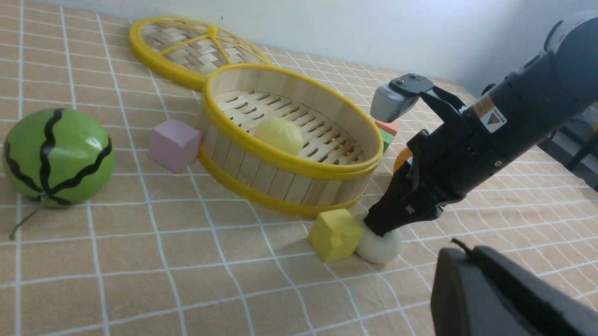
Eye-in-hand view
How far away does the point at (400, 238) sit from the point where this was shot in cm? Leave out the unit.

42.4

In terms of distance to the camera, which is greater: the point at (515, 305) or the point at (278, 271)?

point at (278, 271)

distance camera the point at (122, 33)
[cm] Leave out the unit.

62.2

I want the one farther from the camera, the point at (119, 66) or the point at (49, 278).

point at (119, 66)

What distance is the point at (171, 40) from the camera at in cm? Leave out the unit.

60.2

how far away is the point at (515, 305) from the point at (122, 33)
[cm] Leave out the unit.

65.7

